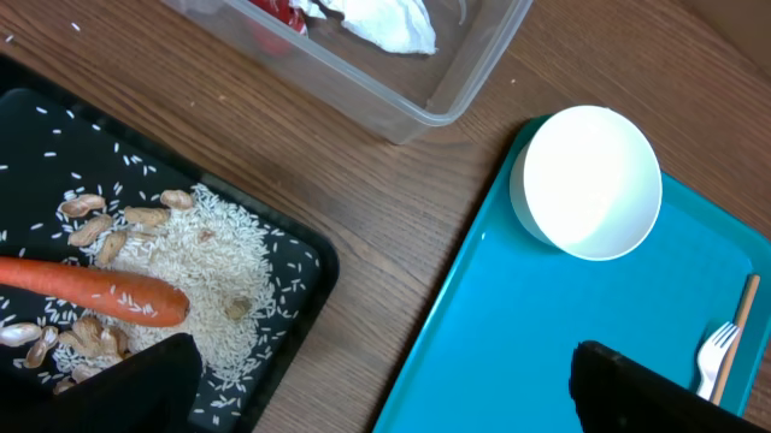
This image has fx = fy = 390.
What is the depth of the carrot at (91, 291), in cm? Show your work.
Real size ~ 2.4 cm
Edge pixels: (88, 306), (98, 269)
Apparent size = sqrt((98 - 88)**2 + (306 - 269)**2) = 38 px
Depth = focal length * real size / apparent size = 390 * 2.4 / 38 = 24.6 cm
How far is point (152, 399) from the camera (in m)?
0.077
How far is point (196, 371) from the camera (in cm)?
9.6
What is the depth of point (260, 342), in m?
0.284
